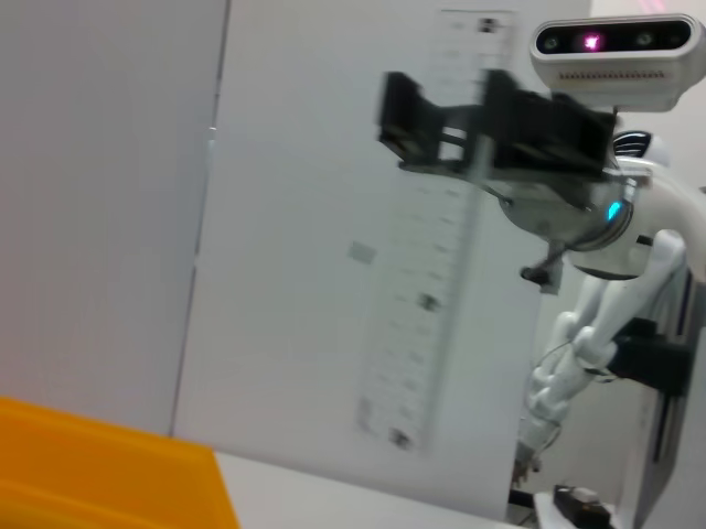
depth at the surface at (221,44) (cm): 77.0
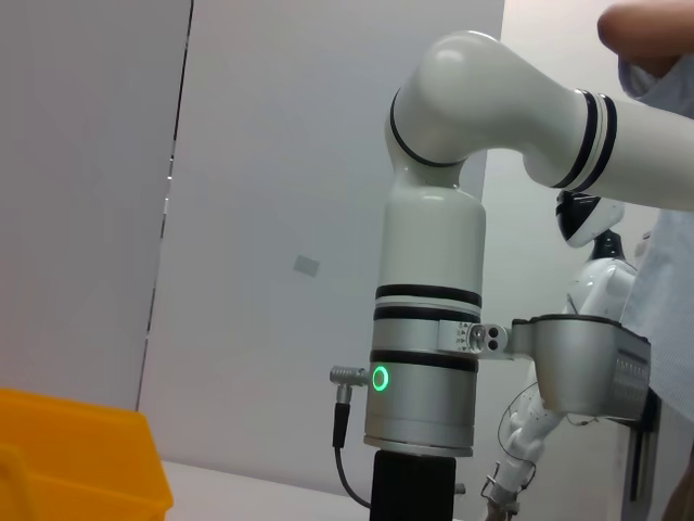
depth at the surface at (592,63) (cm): 250.0
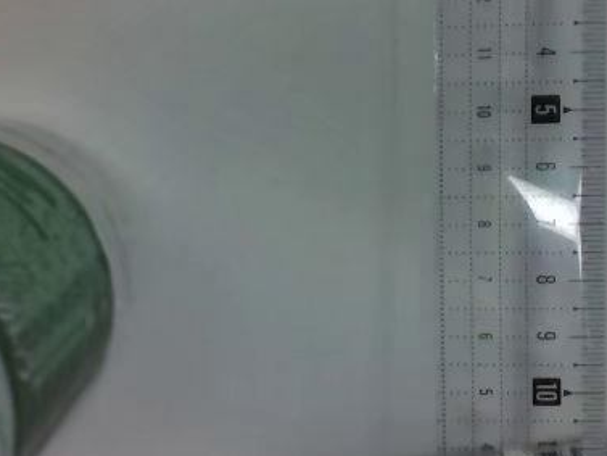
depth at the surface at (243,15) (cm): 18.4
